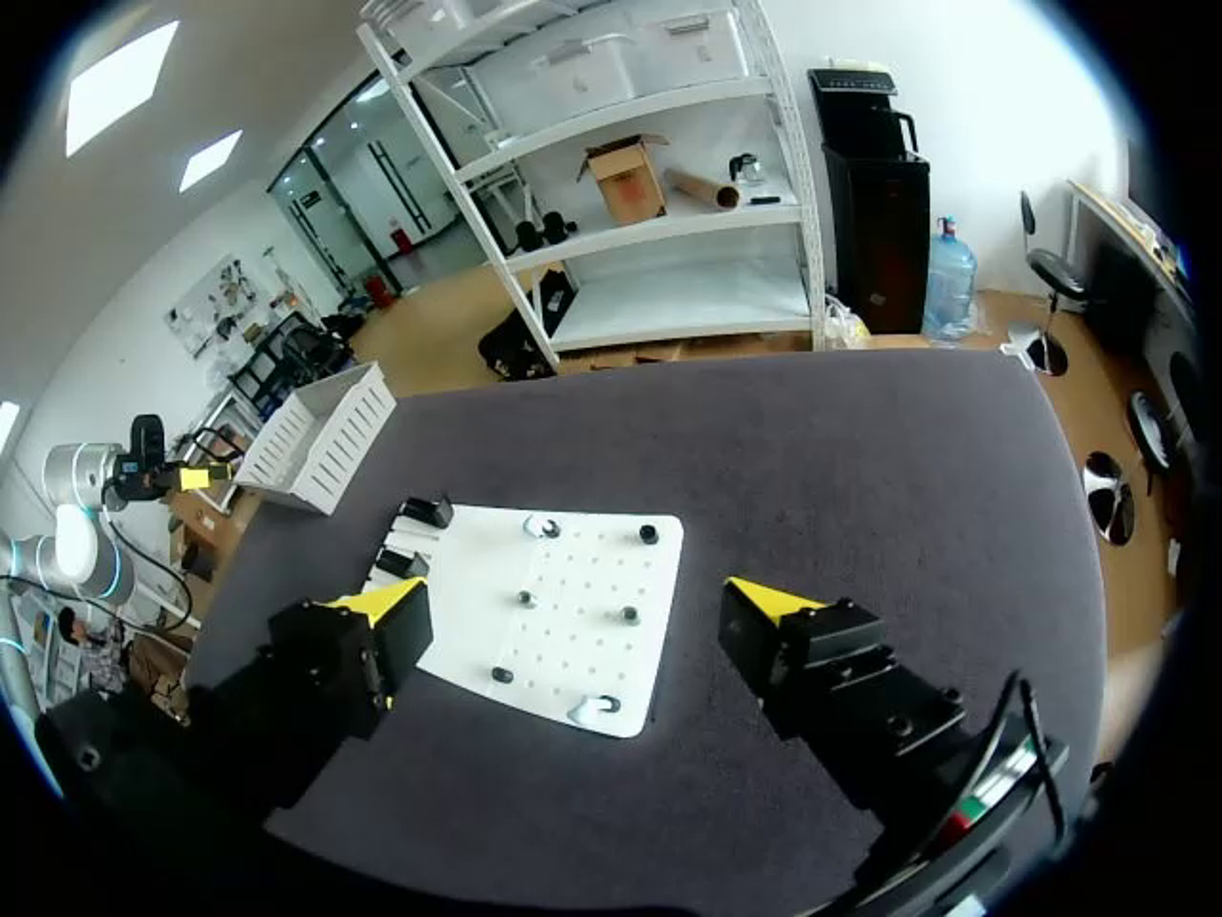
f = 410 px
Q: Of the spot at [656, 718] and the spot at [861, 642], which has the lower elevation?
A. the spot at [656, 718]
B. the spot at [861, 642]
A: A. the spot at [656, 718]
